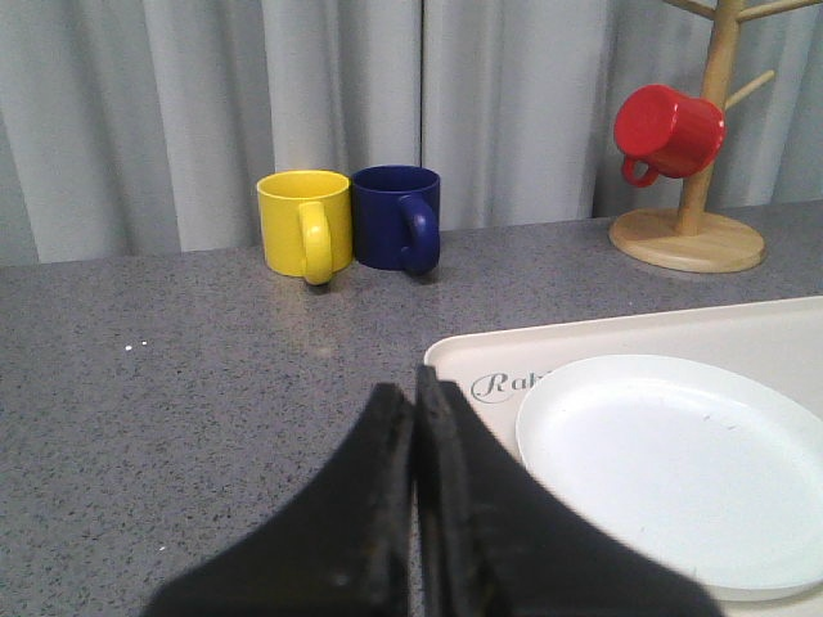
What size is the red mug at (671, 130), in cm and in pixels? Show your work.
Real size ~ 9.1 cm
Endpoints: (617, 141), (723, 120)
Size in pixels = sqrt((723 - 617)**2 + (141 - 120)**2) = 108 px
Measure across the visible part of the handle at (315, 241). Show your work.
Real size ~ 7.4 cm
Endpoints: (312, 201), (319, 283)
Size in pixels = sqrt((319 - 312)**2 + (283 - 201)**2) = 82 px
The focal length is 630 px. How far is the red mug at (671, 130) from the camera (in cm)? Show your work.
Depth = focal length * real size / size in pixels = 630 * 9.1 / 108 = 53.1 cm
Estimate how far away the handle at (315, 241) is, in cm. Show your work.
Depth = focal length * real size / size in pixels = 630 * 7.4 / 82 = 56.9 cm
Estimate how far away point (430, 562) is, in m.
0.10
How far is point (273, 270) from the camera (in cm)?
61.9
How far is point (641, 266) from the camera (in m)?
0.62
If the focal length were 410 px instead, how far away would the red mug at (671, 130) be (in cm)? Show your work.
Depth = focal length * real size / size in pixels = 410 * 9.1 / 108 = 34.5 cm
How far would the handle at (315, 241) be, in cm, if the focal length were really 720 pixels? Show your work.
Depth = focal length * real size / size in pixels = 720 * 7.4 / 82 = 65.0 cm
